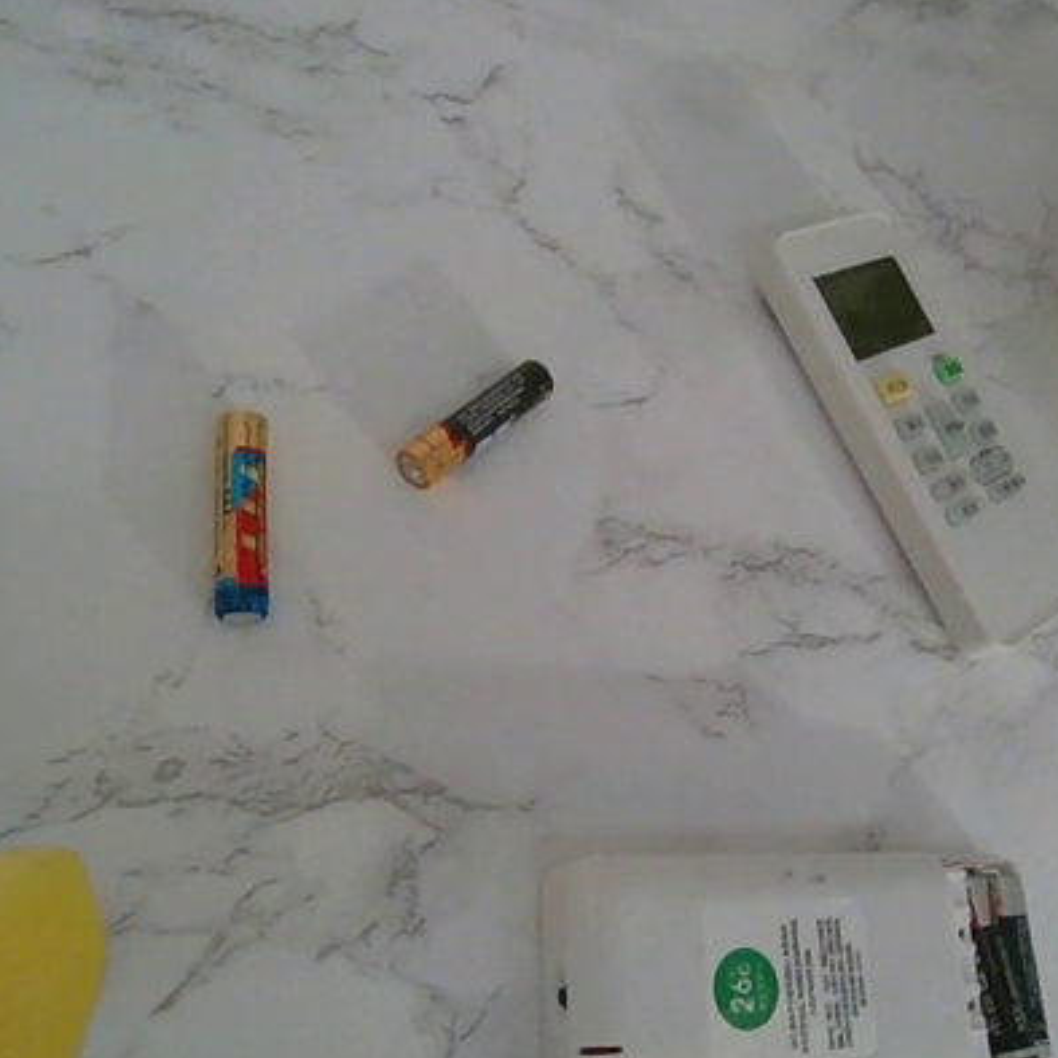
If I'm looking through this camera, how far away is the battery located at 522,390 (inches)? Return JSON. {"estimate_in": 9.5}
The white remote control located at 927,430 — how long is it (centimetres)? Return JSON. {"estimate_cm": 12.8}
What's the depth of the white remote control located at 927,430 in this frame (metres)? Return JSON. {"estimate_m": 0.294}
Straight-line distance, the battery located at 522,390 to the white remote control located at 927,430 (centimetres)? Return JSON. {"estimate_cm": 12.0}
